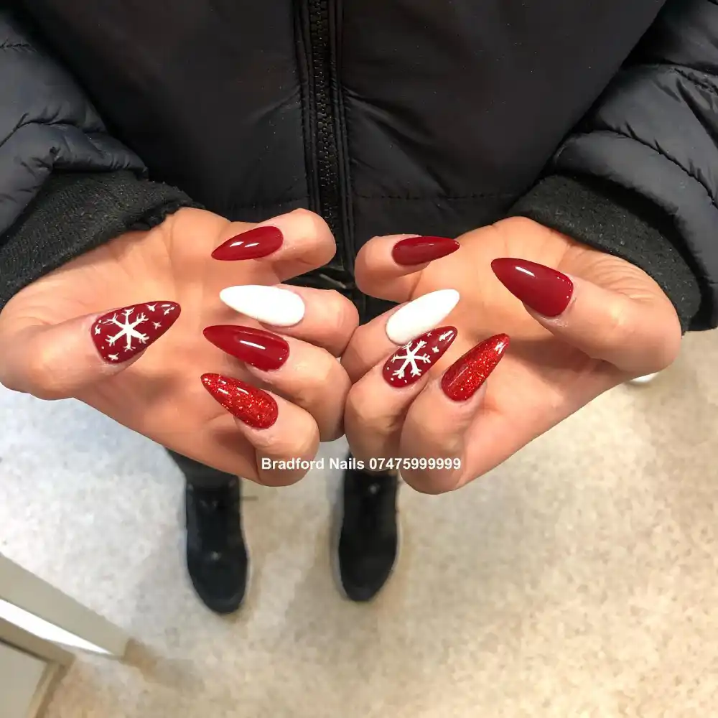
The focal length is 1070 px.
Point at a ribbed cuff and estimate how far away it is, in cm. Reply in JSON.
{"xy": [617, 231], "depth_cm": 34.5}
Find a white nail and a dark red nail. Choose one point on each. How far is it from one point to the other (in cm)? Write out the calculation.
White nail: at (265, 304), depth ≈ 33.6 cm
Dark red nail: at (132, 329), depth ≈ 30.8 cm
Difference across the image ≈ 3.7 cm
Depth difference = 33.6 - 30.8 = 2.8 cm
Total distance = sqrt(difference across the image^2 + depth difference^2) = sqrt(3.7^2 + 2.8^2) = 4.6 cm
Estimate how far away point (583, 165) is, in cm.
35.1
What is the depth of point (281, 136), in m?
0.357
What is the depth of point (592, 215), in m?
0.350
